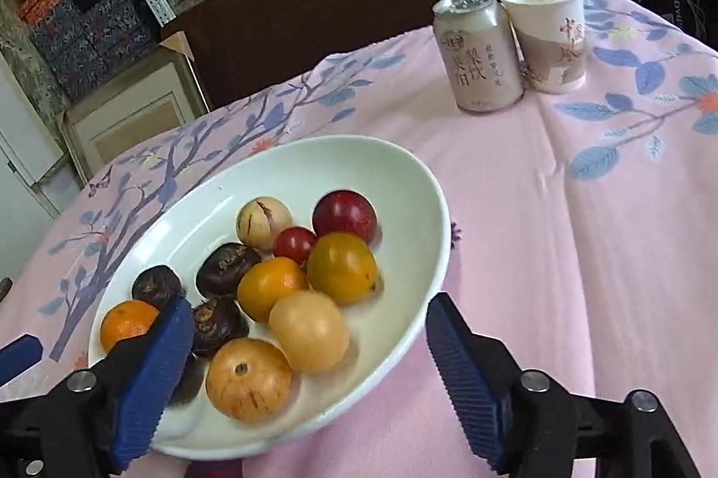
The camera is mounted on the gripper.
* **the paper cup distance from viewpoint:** 25.1 cm
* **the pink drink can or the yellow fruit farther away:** the pink drink can
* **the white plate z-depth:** 28.2 cm
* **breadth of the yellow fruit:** 3.3 cm
